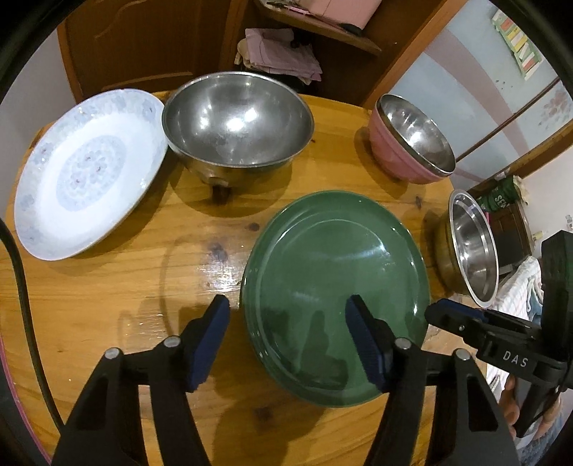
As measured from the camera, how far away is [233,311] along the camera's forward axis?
149mm

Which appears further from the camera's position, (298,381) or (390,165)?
(390,165)

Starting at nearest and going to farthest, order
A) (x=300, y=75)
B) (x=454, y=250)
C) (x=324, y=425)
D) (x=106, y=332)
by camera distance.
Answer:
(x=106, y=332)
(x=324, y=425)
(x=454, y=250)
(x=300, y=75)

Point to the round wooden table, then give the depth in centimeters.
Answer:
[107,287], 12.4 centimeters

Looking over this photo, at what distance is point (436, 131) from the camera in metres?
0.215

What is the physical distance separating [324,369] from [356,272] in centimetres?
8.4

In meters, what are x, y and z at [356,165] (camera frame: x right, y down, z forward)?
(0.081, -0.087, 0.229)

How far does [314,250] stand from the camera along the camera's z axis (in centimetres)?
17.1

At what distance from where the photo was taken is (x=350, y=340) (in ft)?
0.531

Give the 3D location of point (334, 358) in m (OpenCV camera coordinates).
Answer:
(0.039, 0.091, 0.153)

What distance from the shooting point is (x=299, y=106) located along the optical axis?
0.512 ft

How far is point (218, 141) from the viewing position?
0.158m

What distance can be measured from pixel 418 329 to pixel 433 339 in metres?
0.056

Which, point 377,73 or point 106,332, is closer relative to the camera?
point 106,332

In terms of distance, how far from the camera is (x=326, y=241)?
176 millimetres

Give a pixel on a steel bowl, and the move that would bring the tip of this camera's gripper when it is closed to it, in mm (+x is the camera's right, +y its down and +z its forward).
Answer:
(236, 122), offset (-40, -136, 32)

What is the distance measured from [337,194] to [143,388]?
0.724ft

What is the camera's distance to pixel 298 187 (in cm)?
19.6

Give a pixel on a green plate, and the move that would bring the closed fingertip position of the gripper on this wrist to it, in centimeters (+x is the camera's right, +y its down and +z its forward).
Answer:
(337,272), offset (4.2, -1.0, 4.3)

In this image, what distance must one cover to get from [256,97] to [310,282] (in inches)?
6.29

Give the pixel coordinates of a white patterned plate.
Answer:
[86, 172]
